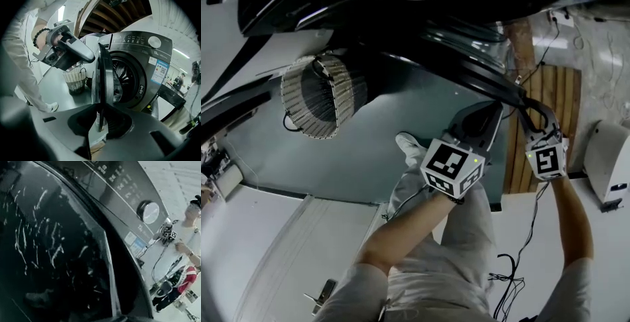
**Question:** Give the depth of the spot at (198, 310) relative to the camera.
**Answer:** The depth is 292 centimetres.

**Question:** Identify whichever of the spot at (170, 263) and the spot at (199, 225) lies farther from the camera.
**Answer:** the spot at (199, 225)

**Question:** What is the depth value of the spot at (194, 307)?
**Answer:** The spot at (194, 307) sits about 308 centimetres away.

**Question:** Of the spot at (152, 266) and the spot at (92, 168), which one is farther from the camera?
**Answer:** The farther one is the spot at (152, 266).

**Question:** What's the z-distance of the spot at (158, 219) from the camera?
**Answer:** It's roughly 35 centimetres from the lens.

